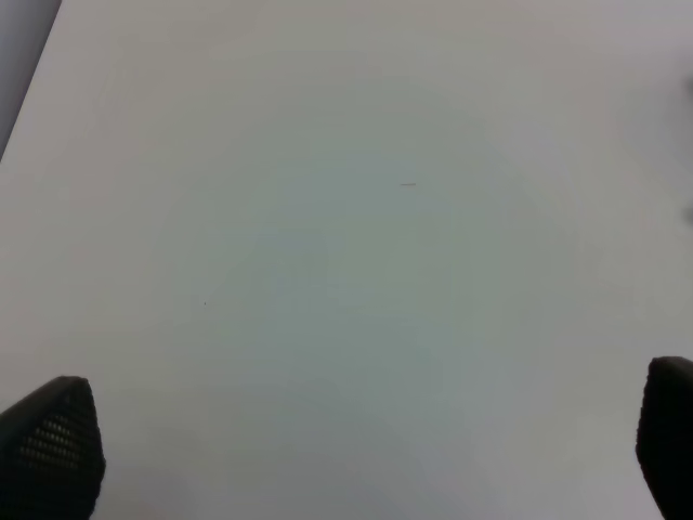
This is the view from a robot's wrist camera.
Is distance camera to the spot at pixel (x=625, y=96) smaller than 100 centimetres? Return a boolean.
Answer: true
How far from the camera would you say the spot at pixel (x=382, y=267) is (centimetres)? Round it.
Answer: Roughly 42 centimetres.
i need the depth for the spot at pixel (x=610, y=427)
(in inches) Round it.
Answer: It's about 14 inches away.
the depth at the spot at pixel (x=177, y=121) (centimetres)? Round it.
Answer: Its depth is about 49 centimetres.
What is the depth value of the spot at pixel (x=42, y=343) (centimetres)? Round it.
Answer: The depth is 40 centimetres.
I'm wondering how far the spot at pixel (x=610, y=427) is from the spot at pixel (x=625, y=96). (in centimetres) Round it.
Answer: Close to 26 centimetres.
